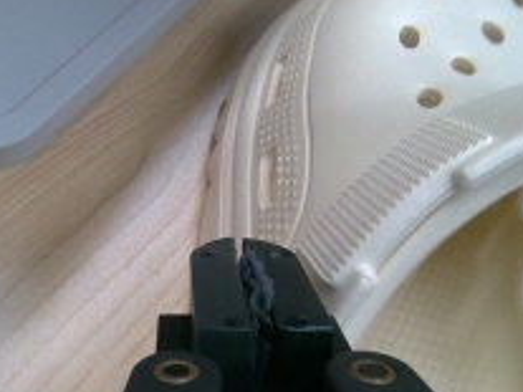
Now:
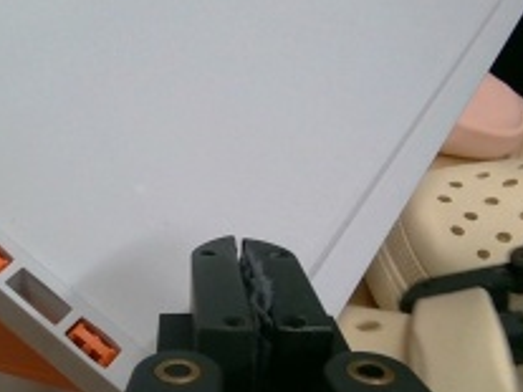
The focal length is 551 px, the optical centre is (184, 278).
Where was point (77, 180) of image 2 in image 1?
out of view
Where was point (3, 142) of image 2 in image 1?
out of view
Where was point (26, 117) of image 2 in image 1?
out of view
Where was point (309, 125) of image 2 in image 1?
out of view
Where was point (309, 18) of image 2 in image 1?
out of view
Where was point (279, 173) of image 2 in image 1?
out of view
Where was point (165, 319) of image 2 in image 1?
on the gripper
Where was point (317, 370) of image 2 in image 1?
on the gripper
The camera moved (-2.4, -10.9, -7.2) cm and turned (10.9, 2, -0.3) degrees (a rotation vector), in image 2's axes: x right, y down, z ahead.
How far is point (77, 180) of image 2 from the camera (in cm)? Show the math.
Same point in image 1: out of view, so can't triangulate
Depth by eye ≈ 11.9 cm
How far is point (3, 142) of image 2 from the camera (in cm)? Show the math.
Same point in image 1: out of view, so can't triangulate
Depth by eye ≈ 11.7 cm
